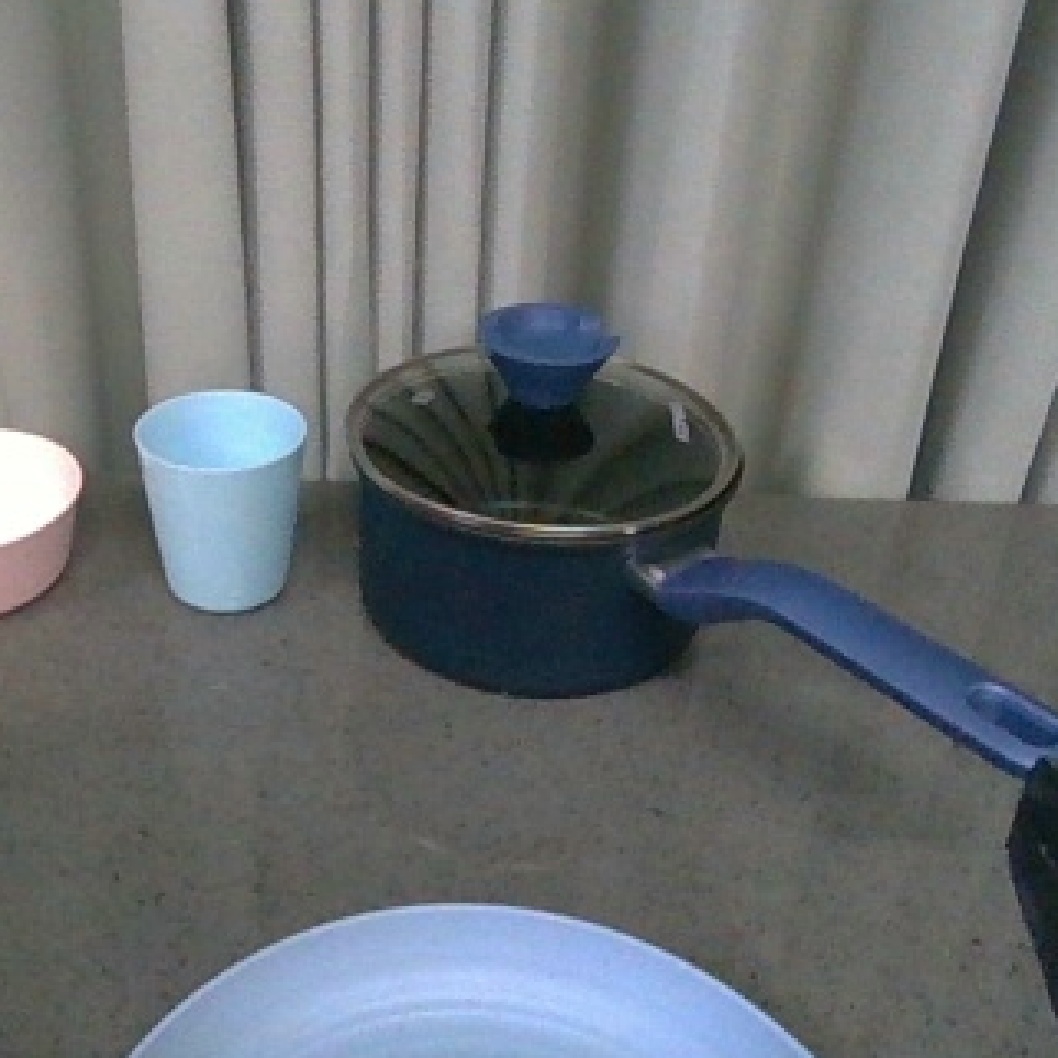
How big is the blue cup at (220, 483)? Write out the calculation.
Physical size ≈ 11.0 cm
Edges: (220, 390), (220, 611)
Apparent size = 611 − 390 = 221 px
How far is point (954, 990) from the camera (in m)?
0.425
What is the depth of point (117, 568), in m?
0.649
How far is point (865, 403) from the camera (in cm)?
68.3
